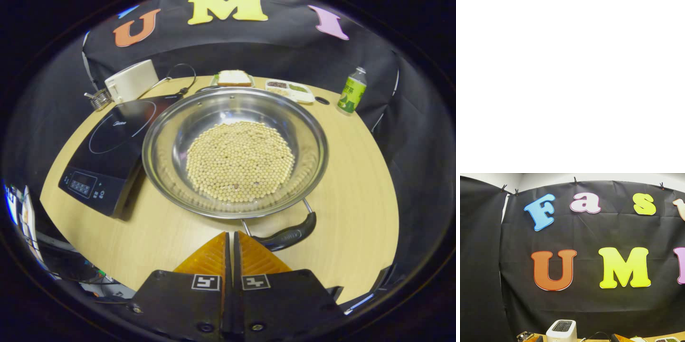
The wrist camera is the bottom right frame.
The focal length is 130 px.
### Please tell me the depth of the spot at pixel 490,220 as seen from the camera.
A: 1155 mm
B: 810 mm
B: 810 mm

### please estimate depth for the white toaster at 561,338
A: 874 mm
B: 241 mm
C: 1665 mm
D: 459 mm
D: 459 mm

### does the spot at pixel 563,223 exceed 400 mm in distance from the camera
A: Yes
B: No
A: Yes

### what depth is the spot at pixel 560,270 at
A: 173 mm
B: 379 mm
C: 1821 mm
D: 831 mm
D: 831 mm

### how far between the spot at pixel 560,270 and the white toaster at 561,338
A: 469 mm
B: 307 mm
A: 469 mm

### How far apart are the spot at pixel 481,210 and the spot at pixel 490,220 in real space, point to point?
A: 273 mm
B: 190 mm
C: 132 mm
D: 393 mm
C: 132 mm

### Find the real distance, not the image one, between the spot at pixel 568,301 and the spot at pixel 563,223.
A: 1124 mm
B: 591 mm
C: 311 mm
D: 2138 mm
B: 591 mm

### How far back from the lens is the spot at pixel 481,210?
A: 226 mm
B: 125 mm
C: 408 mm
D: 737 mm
D: 737 mm

